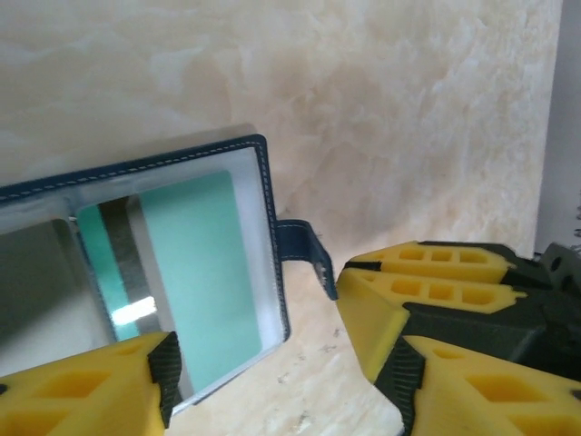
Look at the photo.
At what distance from the camera does the spot at <156, 344> appear? -> 8 centimetres
how far between the spot at <197, 107> and the spot at <156, 344> -> 9 centimetres
How far off is the spot at <27, 189> from whoever took this picture? -> 10 centimetres
Find the distance between the spot at <452, 385> and the camera. -> 6 centimetres
